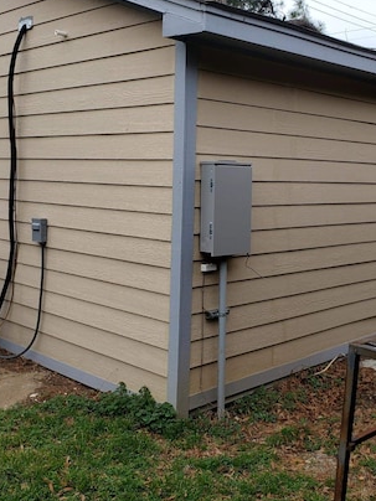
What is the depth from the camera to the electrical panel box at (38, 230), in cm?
435.5
